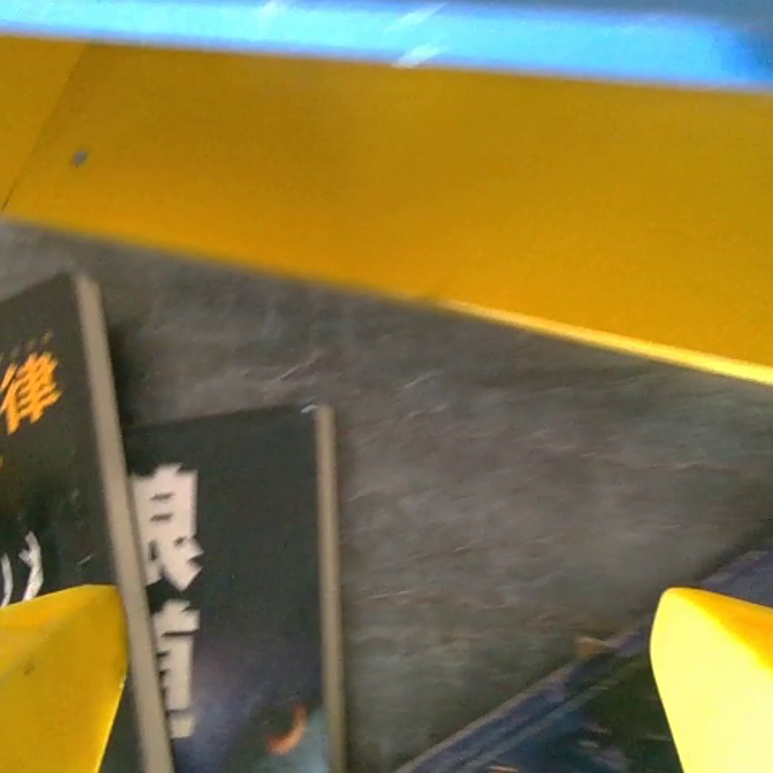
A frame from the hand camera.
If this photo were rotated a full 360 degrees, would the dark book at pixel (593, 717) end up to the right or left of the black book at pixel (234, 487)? Right.
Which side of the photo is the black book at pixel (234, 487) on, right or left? Left.
